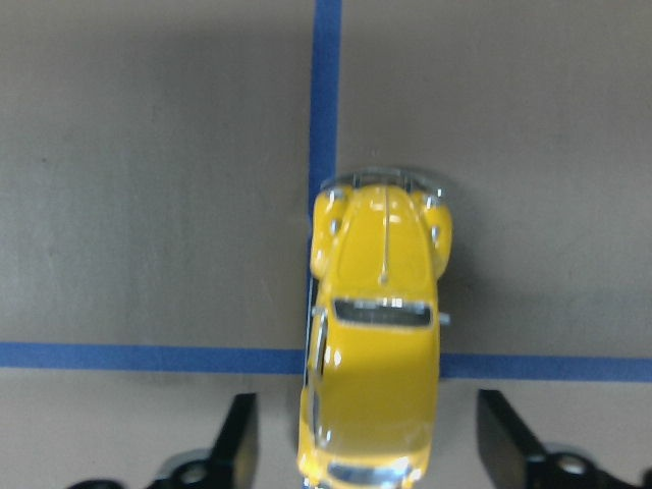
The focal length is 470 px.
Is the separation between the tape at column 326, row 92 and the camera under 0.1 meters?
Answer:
no
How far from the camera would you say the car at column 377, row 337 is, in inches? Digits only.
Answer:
5.5
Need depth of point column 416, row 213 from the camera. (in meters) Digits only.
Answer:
0.150
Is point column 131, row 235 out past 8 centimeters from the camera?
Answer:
yes
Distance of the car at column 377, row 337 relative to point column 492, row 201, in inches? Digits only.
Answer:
3.0
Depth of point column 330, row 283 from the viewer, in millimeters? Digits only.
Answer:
146
